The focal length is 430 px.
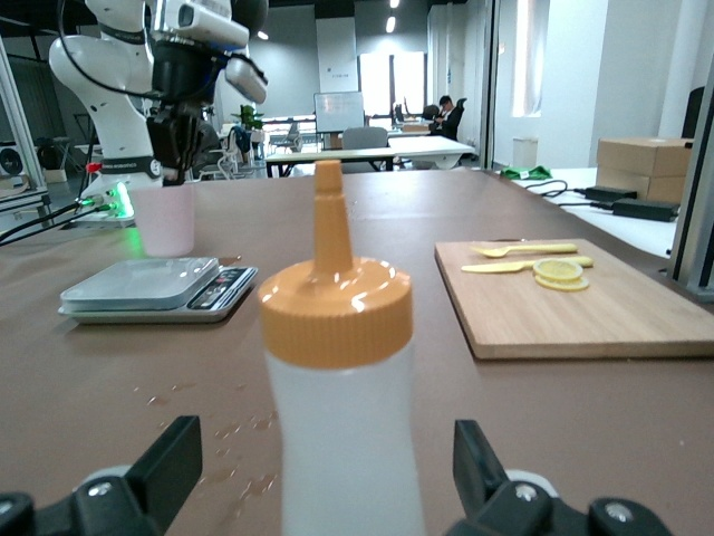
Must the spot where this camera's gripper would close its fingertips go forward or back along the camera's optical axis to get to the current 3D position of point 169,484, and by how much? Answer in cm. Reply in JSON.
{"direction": "back", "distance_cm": 3.9}

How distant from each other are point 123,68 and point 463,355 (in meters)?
0.93

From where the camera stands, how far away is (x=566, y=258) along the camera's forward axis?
573 mm

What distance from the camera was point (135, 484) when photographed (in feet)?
0.37

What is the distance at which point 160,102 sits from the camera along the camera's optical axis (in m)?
0.56

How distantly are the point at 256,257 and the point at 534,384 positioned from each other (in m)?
0.50

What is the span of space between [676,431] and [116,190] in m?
1.09

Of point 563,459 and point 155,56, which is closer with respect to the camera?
point 563,459

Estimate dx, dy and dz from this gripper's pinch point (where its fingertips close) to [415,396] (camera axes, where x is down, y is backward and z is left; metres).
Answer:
(0.042, -0.184, -0.056)

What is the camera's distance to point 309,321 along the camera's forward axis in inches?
4.99

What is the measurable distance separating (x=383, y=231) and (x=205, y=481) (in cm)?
62.7

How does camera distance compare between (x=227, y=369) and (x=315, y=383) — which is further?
(x=227, y=369)

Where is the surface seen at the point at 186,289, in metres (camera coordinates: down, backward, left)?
(0.023, -0.499, 0.200)

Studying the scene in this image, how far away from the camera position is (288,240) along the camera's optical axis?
0.81 m

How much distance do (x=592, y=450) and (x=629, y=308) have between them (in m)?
0.22

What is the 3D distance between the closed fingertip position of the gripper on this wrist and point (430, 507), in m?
0.12

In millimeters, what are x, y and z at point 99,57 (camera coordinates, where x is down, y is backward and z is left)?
(-425, -856, 520)

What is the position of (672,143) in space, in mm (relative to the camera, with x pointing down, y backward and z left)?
(-289, -978, -714)

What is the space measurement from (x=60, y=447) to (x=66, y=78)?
0.83 m

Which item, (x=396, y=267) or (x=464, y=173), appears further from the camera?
(x=464, y=173)

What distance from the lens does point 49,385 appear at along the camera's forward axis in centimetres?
38.2

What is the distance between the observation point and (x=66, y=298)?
0.48 m

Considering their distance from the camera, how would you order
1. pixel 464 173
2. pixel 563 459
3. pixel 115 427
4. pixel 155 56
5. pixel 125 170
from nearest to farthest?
pixel 563 459
pixel 115 427
pixel 155 56
pixel 125 170
pixel 464 173

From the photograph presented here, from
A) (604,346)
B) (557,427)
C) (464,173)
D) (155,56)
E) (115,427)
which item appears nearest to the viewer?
(557,427)

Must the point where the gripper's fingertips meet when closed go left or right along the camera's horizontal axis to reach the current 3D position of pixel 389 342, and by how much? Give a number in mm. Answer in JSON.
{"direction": "right", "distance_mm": 20}

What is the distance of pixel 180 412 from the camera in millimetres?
340

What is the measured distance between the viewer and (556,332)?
1.318ft
